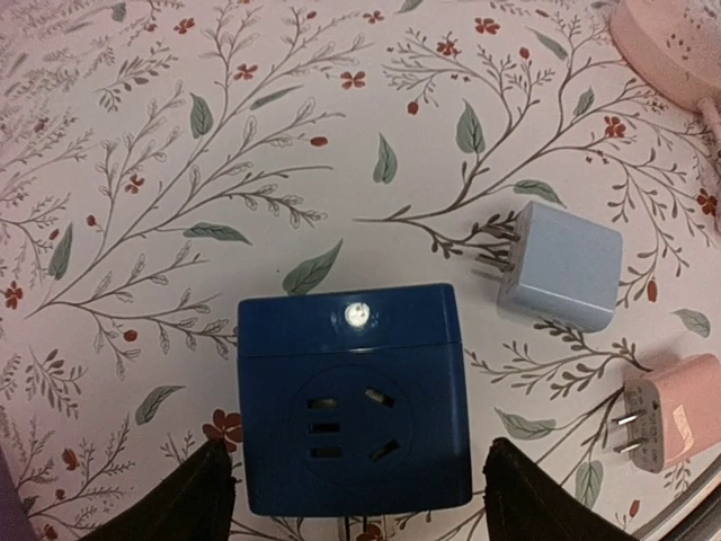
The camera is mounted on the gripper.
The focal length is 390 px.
**what in-plane offset gets the end effector aligned with the plug at column 561, row 269 in the wrist cam view
a: right 7.4 cm / down 3.2 cm b: left 7.4 cm / up 3.2 cm c: left 7.4 cm / down 3.2 cm d: right 7.4 cm / up 3.2 cm**
d

**How much more forward travel do the fingers need to be level with the plug at column 561, row 269?
a: 5.2 cm b: 10.7 cm**
a

